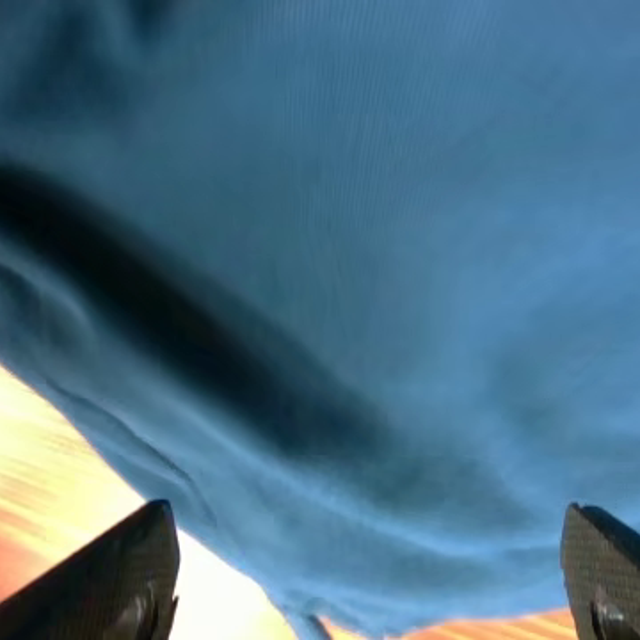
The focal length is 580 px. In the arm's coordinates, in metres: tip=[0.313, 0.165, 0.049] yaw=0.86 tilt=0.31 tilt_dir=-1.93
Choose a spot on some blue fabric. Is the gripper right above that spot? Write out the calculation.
Blue fabric: at (432, 267)
Going straight down, the gripper lands at: (454, 338)
Error right in the picture ≈ -0.006 m
Error up in the picture ≈ 0.018 m
Picture right, in the arm's axes = (cos(yaw), sin(yaw)) = (cos(0.86), sin(0.86)) = (0.652, 0.758)
Picture up, in the arm's axes = (-sin(yaw), cos(yaw)) = (-0.758, 0.652)
Move = error right · picture right + error up · picture up = -0.006 · (0.652, 0.758) + 0.018 · (-0.758, 0.652) = (-0.018, 0.007) m
New position = tip + move = (0.313, 0.165) + (-0.018, 0.007) = (0.295, 0.172) m
Length of the move = √((-0.018)² + 0.007²) = 0.019 m
Lined up (within 0.02 m)? 0.019 < 0.02, so yes
